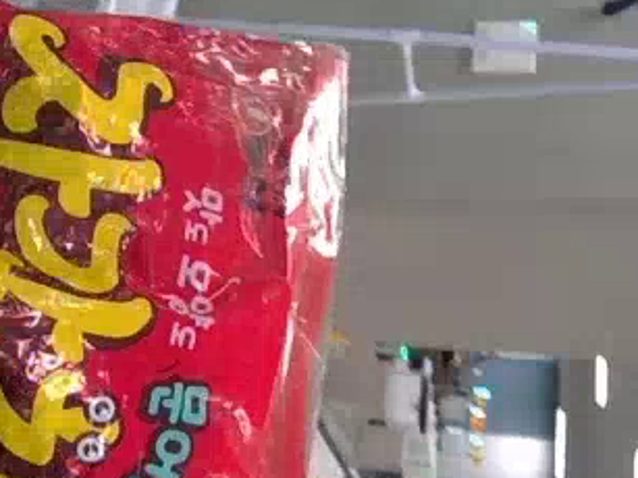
The camera sees the red bag at <111, 289> at a depth of 0.18 metres.
Relative to the camera, the spot at pixel <410, 127> is deeper than the spot at pixel <36, 474> by 1.47 metres.
From the look of it, the spot at pixel <582, 96> is 1.58 metres from the camera.
Along the camera's viewing axis, the spot at pixel <524, 254> is 1.68 metres out.
The nearer to the camera, of the spot at pixel <142, 414> and the spot at pixel <479, 17>, is the spot at pixel <142, 414>.
Measured from the camera, the spot at pixel <620, 100> is 1.56 metres away.
distance from the red bag at <111, 289> to the spot at pixel <479, 17> is roughly 1.67 metres
